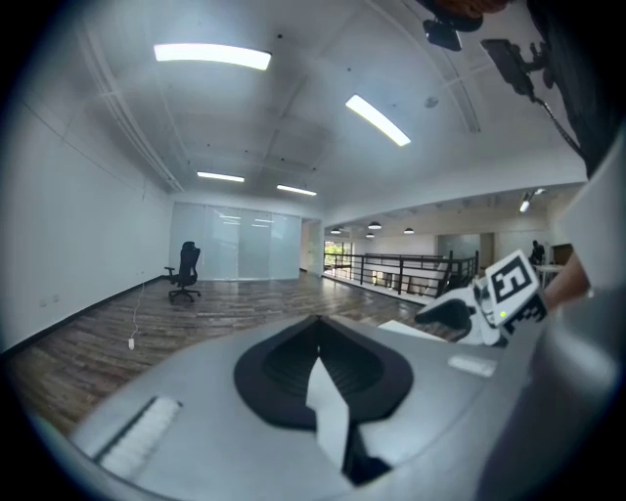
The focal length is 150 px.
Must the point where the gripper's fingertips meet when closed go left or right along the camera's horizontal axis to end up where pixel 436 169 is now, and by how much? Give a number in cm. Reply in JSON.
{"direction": "right", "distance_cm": 235.5}

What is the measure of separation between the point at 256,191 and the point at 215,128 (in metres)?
2.148

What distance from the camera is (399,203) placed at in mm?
2964

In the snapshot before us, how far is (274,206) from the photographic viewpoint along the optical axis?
4502 mm

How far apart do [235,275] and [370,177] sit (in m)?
4.628

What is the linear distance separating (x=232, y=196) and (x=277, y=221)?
155.2cm

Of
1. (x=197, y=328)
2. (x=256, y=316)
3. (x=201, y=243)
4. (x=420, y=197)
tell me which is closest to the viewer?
(x=197, y=328)

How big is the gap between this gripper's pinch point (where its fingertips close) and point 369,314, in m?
2.497

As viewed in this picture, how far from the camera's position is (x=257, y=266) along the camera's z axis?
4.243 m

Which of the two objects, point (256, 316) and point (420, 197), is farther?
point (420, 197)

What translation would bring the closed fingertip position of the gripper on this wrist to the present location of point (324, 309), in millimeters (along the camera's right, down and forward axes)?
(170, 1024, 2287)

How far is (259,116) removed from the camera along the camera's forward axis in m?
2.137

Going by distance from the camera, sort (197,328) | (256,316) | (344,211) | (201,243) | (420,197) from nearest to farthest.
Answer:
(197,328)
(256,316)
(420,197)
(201,243)
(344,211)

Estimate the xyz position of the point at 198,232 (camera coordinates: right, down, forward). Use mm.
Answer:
(-3149, -378, 3442)

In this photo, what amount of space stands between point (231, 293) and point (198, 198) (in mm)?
2809

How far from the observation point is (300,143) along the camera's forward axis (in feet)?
9.724

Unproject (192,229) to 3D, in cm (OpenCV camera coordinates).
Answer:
(-329.4, -45.6, 335.9)

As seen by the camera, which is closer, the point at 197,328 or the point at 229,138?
the point at 197,328

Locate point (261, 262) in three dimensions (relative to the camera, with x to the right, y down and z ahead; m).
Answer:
(-1.566, 0.495, 4.305)

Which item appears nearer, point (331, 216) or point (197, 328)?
point (197, 328)

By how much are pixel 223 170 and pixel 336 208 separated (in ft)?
12.125

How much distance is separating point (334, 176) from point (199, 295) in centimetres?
467.0

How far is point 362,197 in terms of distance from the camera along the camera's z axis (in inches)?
154.61

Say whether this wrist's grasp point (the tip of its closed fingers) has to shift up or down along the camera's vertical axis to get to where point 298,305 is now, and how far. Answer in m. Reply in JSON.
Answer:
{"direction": "down", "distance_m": 1.010}

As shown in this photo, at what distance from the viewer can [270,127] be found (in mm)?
2450

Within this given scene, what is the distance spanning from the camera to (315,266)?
5.461 m

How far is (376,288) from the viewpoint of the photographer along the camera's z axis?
3.669 meters
